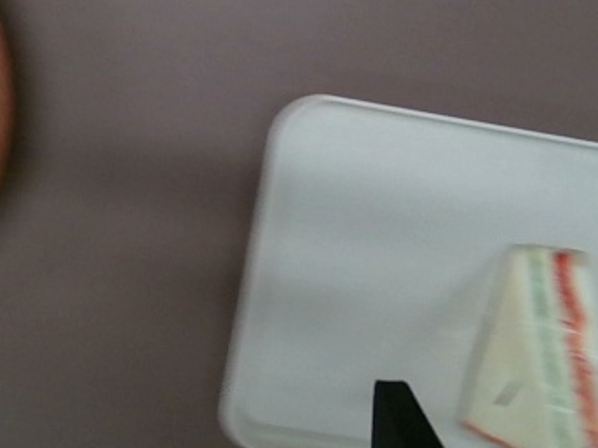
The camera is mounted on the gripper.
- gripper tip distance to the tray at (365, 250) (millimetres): 327
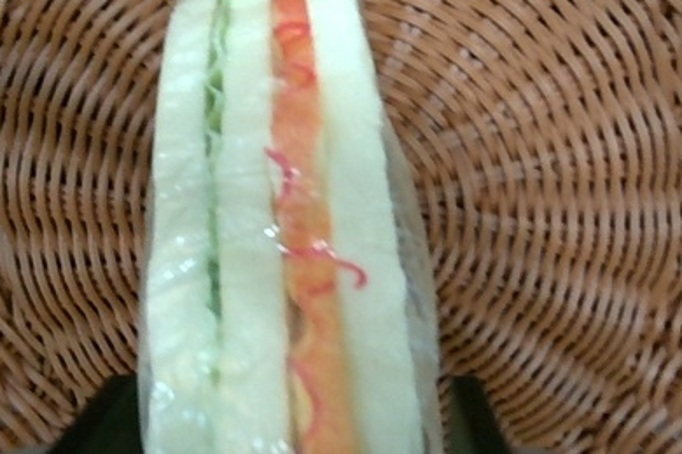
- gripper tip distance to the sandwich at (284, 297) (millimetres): 51
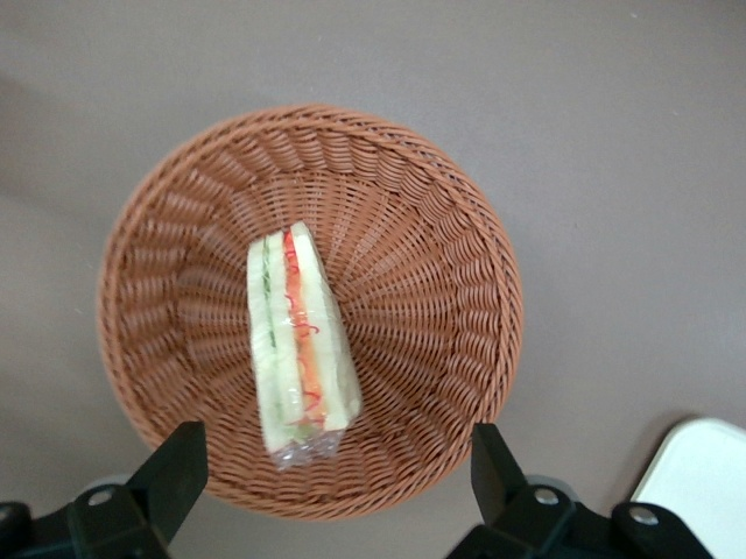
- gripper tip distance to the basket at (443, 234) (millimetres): 202
